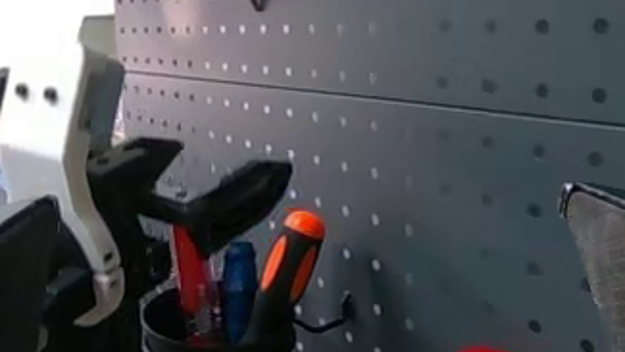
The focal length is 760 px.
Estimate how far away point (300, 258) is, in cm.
38.6
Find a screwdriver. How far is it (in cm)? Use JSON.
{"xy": [295, 251], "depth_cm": 38.5}
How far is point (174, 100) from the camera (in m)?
0.565
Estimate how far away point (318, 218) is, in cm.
38.9
